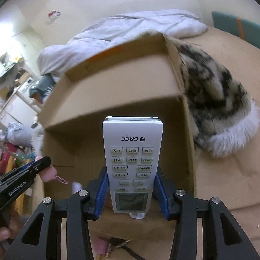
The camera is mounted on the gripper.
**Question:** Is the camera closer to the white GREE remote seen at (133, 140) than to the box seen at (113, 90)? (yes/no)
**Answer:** Yes

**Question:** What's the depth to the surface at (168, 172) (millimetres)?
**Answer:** The depth is 212 millimetres.

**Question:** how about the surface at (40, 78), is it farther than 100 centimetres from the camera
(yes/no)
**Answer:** No

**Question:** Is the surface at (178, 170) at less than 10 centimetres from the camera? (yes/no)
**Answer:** No

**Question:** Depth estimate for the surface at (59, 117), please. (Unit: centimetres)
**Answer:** It's about 22.1 centimetres away.

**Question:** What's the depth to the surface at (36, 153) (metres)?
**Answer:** 0.381 metres, roughly.

